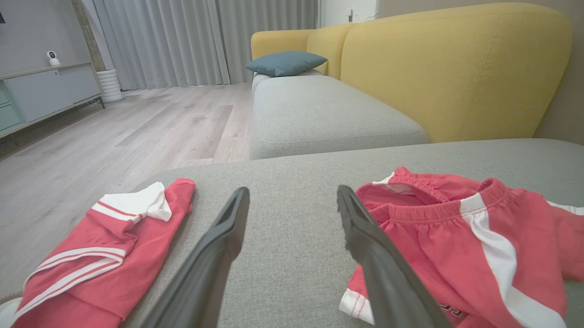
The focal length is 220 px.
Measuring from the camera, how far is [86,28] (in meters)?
2.416

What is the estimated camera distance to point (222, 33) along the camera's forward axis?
322.3 centimetres

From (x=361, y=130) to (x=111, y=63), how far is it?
4034 mm

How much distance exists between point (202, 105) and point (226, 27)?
1.618 meters

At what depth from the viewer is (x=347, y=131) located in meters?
0.670

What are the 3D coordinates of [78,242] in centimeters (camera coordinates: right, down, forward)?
(-23.2, 7.5, 23.1)

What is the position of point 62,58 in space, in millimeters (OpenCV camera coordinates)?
(-2499, -1252, 2268)

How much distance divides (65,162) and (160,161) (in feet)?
2.093

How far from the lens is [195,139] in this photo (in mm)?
1574

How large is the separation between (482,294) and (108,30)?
4463mm

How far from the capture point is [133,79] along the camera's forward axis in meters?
3.347

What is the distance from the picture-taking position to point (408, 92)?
83.3cm

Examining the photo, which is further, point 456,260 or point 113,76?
point 113,76

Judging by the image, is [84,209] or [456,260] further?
[84,209]

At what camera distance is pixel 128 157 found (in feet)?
4.457

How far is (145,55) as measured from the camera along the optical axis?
126.55 inches

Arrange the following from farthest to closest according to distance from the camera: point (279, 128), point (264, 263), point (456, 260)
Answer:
point (279, 128)
point (264, 263)
point (456, 260)

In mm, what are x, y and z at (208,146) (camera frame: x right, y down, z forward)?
(-552, -184, 1467)

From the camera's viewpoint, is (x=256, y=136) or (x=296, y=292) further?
(x=256, y=136)

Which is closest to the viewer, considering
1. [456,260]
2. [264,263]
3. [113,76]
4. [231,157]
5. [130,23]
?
[456,260]

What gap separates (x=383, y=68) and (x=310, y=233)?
0.994 m

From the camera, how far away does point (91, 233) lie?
244 millimetres

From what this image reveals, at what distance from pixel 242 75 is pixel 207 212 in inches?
144.37
